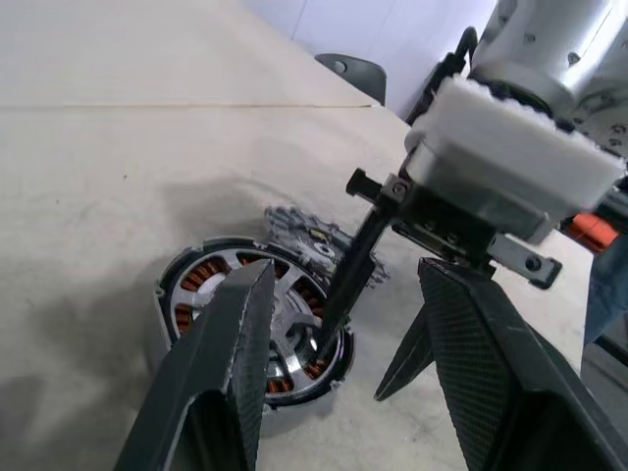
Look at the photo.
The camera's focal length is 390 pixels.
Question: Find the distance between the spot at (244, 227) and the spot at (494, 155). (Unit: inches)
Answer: About 7.1 in apart.

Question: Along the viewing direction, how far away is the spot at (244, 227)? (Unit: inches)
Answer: The depth is 10.1 in.

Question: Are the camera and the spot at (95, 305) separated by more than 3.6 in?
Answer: yes

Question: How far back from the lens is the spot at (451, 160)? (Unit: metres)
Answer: 0.117 m.

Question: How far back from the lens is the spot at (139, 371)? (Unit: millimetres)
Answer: Its depth is about 151 mm.

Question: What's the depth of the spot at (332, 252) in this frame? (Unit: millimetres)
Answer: 220 mm, roughly.

